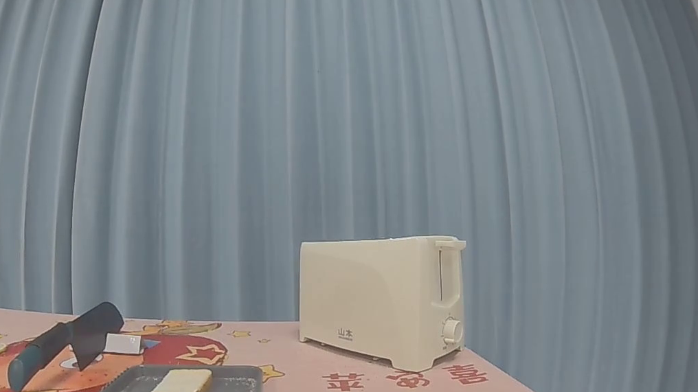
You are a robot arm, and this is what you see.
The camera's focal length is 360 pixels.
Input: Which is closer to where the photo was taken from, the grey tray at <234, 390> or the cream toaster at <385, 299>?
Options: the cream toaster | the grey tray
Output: the grey tray
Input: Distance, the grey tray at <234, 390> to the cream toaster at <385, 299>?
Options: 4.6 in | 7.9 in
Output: 7.9 in
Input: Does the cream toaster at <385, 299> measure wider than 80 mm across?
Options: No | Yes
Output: Yes
